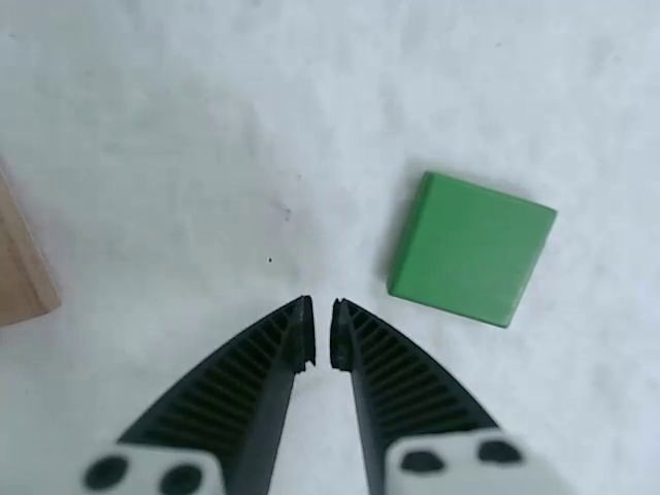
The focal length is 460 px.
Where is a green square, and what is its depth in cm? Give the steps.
Location: (472, 248)
Opposite edges: (402, 230), (532, 270)
Apparent size = √((532 - 402)² + (270 - 230)²) = 136 px
True size ≈ 3.7 cm
Distance = focal length · true size / apparent size = 460 · 3.7 / 136 = 12.5 cm
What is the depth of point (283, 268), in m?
0.137
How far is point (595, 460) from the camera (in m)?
0.149
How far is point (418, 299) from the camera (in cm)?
13.0
